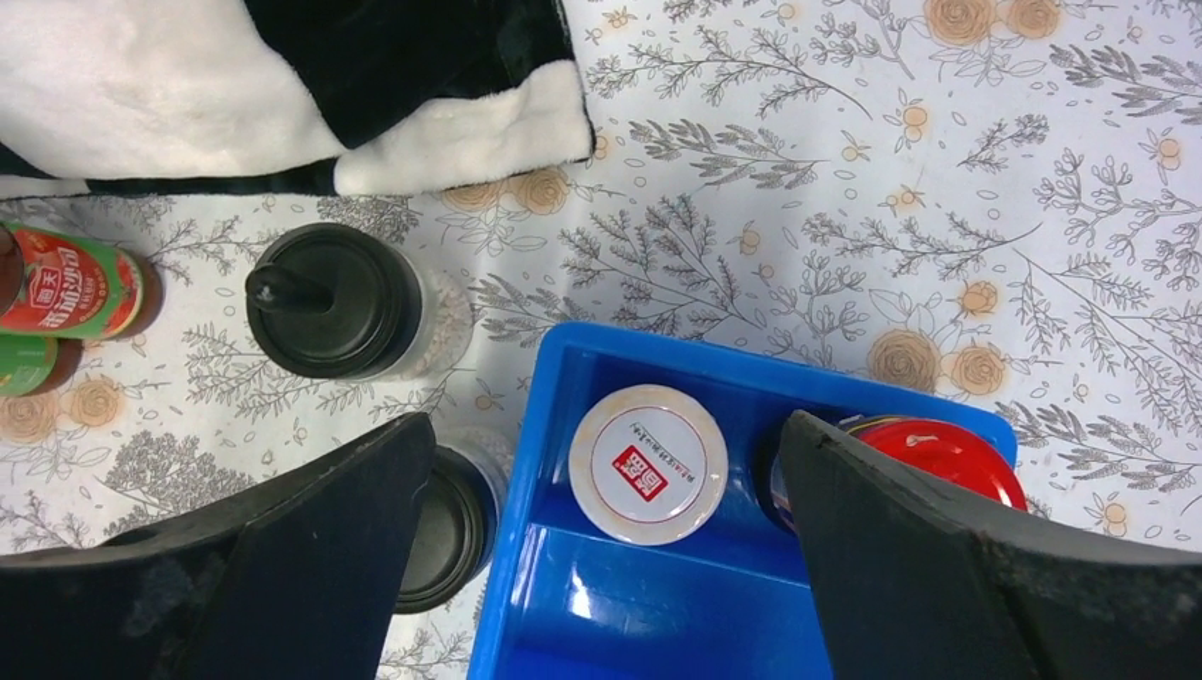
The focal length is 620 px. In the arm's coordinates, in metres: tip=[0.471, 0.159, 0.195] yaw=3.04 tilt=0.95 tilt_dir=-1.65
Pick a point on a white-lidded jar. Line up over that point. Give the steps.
White-lidded jar: at (648, 463)
Spot straight below the gripper: (613, 410)
Error right in the image ≈ 0.013 m
Error up in the image ≈ -0.020 m
Image right, in the arm's axes = (cos(yaw), sin(yaw)) = (cos(3.04), sin(3.04)) = (-0.995, 0.101)
Image up, in the arm's axes = (-sin(yaw), cos(yaw)) = (-0.101, -0.995)
Move = error right × image right + error up × image up = 0.013 × (-0.995, 0.101) + (-0.020) × (-0.101, -0.995) = (-0.011, 0.021) m
Target = tip + move = (0.471, 0.159) + (-0.011, 0.021) = (0.460, 0.180) m
Length of the move = √((-0.011)² + 0.021²) = 0.024 m
Lined up to begin with (within 0.02 m)? 0.024 ≥ 0.02, so no
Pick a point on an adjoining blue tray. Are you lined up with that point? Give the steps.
Adjoining blue tray: at (691, 608)
Spot straight below the gripper: (613, 410)
Error right in the image ≈ 0.038 m
Error up in the image ≈ -0.109 m
Image right, in the arm's axes = (cos(yaw), sin(yaw)) = (cos(3.04), sin(3.04)) = (-0.995, 0.101)
Image up, in the arm's axes = (-sin(yaw), cos(yaw)) = (-0.101, -0.995)
Move = error right × image right + error up × image up = 0.038 × (-0.995, 0.101) + (-0.109) × (-0.101, -0.995) = (-0.027, 0.112) m
Target = tip + move = (0.471, 0.159) + (-0.027, 0.112) = (0.444, 0.271) m
Length of the move = √((-0.027)² + 0.112²) = 0.115 m
Lined up (within 0.02 m)? 0.115 ≥ 0.02, so no
